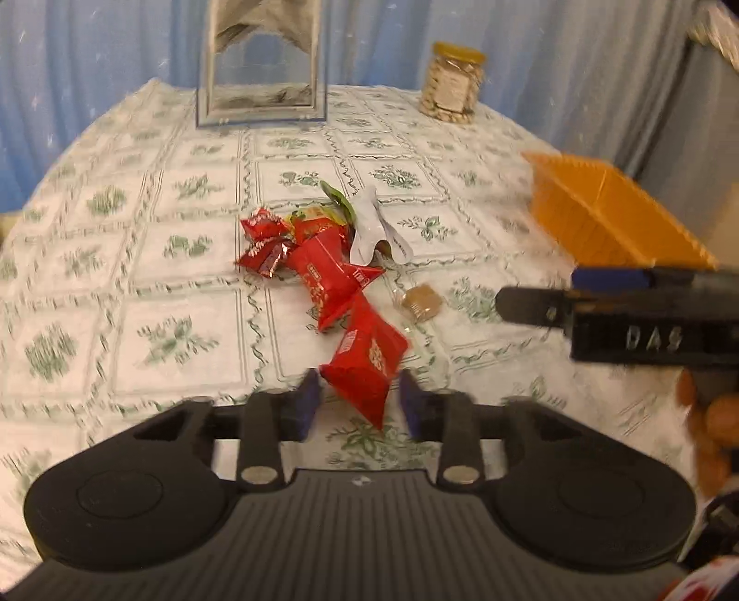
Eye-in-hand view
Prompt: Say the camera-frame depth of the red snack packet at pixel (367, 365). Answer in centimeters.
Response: About 14.8 centimeters

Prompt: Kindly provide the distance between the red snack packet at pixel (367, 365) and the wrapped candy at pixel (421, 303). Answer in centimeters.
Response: About 8.6 centimeters

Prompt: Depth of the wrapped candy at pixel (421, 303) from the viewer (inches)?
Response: About 8.7 inches

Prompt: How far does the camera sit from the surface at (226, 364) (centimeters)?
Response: About 18.0 centimeters

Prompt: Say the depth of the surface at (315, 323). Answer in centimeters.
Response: About 20.9 centimeters

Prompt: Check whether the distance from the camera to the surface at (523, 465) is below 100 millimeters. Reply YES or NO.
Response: YES

